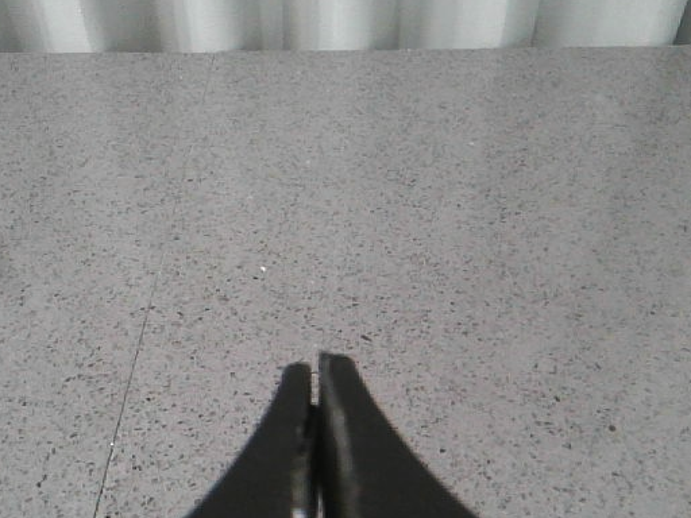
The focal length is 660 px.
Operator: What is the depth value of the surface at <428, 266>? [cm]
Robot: 41.0
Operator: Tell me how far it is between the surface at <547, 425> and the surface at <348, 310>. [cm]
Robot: 11.8
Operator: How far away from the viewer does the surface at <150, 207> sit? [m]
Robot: 0.445
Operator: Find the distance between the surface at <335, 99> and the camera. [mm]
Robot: 560
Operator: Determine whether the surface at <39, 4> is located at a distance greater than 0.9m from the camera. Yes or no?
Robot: no
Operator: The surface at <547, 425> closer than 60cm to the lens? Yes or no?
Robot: yes
